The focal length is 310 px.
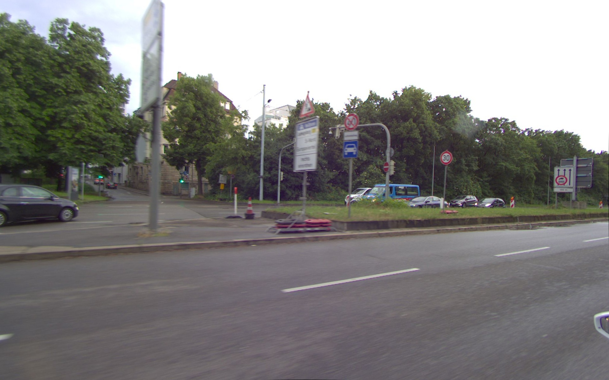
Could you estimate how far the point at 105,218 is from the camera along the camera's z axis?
13573 mm

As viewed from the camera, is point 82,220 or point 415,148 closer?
point 82,220

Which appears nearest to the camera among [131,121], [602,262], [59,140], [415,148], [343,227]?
[602,262]

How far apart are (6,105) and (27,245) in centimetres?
3006

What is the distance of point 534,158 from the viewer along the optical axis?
63.6 meters

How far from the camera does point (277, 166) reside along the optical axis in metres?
33.8

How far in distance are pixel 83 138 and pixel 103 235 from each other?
28879 millimetres

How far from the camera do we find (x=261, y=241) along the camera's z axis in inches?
323

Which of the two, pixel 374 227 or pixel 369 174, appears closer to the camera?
pixel 374 227

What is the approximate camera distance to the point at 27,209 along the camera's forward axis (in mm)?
11458

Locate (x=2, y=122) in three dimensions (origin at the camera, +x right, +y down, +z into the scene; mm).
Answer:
(-25832, -5733, 26462)

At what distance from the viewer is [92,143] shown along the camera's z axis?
31.1m

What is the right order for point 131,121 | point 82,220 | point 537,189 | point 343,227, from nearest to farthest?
point 343,227 < point 82,220 < point 131,121 < point 537,189

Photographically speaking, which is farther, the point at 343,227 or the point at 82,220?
the point at 82,220

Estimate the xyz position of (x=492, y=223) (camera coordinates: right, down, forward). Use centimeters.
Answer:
(886, 143, 1490)

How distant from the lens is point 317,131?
31.4 ft

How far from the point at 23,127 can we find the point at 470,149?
64.8 meters

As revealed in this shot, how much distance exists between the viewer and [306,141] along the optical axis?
9.94m

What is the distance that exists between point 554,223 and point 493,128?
4359 centimetres

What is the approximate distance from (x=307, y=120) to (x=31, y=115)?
3319 cm

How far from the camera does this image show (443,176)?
164 ft

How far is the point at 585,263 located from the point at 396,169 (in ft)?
116

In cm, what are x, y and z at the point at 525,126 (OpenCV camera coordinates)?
(4673, -1343, 6668)
